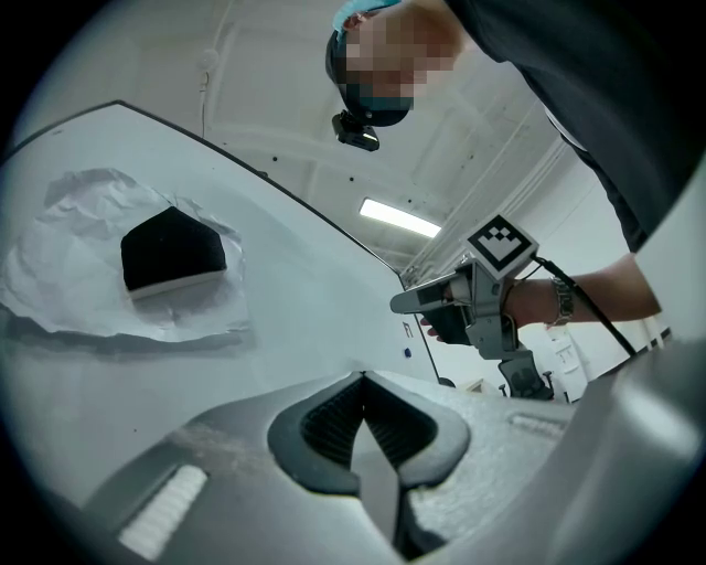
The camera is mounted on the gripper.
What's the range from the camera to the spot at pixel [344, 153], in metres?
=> Its depth is about 1.862m.
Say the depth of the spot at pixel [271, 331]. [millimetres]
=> Its depth is about 197mm.
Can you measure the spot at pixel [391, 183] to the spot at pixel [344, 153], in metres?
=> Close to 0.825m.
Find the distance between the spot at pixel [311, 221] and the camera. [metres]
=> 0.433m or so.
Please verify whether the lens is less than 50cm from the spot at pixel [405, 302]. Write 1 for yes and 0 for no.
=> 1
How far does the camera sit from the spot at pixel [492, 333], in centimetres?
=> Depth: 14.8cm.
